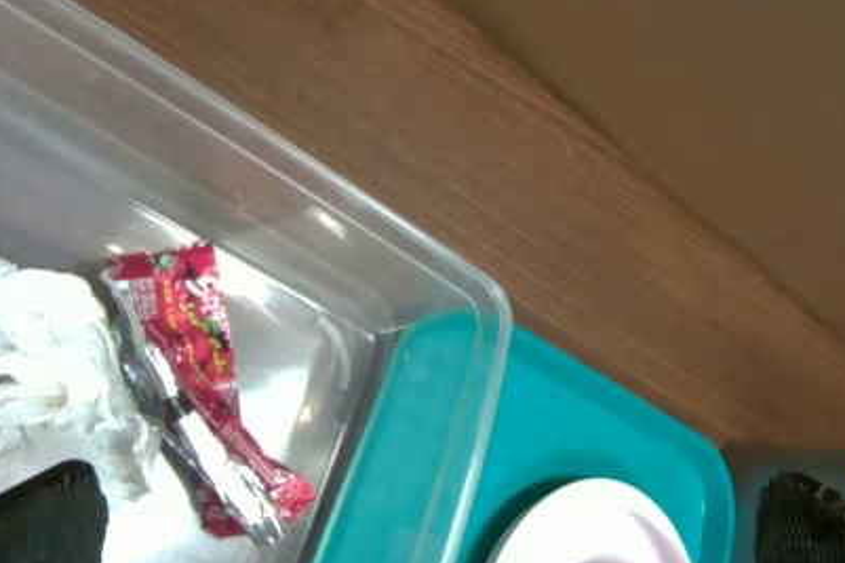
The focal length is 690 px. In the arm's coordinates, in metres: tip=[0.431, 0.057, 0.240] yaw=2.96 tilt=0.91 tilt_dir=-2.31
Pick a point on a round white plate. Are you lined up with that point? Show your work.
Round white plate: pixel (593, 536)
Going straight down, the gripper lands at: (116, 466)
Error right in the picture ≈ 0.281 m
Error up in the picture ≈ -0.043 m
Picture right, in the arm's axes = (cos(yaw), sin(yaw)) = (cos(2.96), sin(2.96)) = (-0.984, 0.181)
Picture up, in the arm's axes = (-sin(yaw), cos(yaw)) = (-0.181, -0.984)
Move = error right × picture right + error up × picture up = 0.281 × (-0.984, 0.181) + (-0.043) × (-0.181, -0.984) = (-0.269, 0.093) m
Goal = tip + move = (0.431, 0.057) + (-0.269, 0.093) = (0.162, 0.150) m
Distance to move = √((-0.269)² + 0.093²) = 0.285 m
Lined up (within 0.02 m)? 0.285 ≥ 0.02, so no
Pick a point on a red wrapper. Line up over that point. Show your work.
Red wrapper: pixel (171, 277)
Going straight down, the gripper lands at: (116, 466)
Error right in the picture ≈ 0.011 m
Error up in the picture ≈ 0.078 m
Picture right, in the arm's axes = (cos(yaw), sin(yaw)) = (cos(2.96), sin(2.96)) = (-0.984, 0.181)
Picture up, in the arm's axes = (-sin(yaw), cos(yaw)) = (-0.181, -0.984)
Move = error right × picture right + error up × picture up = 0.011 × (-0.984, 0.181) + 0.078 × (-0.181, -0.984) = (-0.025, -0.075) m
Goal = tip + move = (0.431, 0.057) + (-0.025, -0.075) = (0.406, -0.018) m
Distance to move = √((-0.025)² + (-0.075)²) = 0.079 m
Lined up already (within 0.02 m)? 0.079 ≥ 0.02, so no
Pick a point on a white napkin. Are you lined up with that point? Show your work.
White napkin: pixel (22, 327)
Going straight down, the gripper lands at: (116, 466)
Error right in the picture ≈ -0.041 m
Error up in the picture ≈ 0.052 m
Picture right, in the arm's axes = (cos(yaw), sin(yaw)) = (cos(2.96), sin(2.96)) = (-0.984, 0.181)
Picture up, in the arm's axes = (-sin(yaw), cos(yaw)) = (-0.181, -0.984)
Move = error right × picture right + error up × picture up = -0.041 × (-0.984, 0.181) + 0.052 × (-0.181, -0.984) = (0.031, -0.059) m
Goal = tip + move = (0.431, 0.057) + (0.031, -0.059) = (0.462, -0.002) m
Distance to move = √(0.031² + (-0.059)²) = 0.067 m
Lined up (within 0.02 m)? 0.067 ≥ 0.02, so no
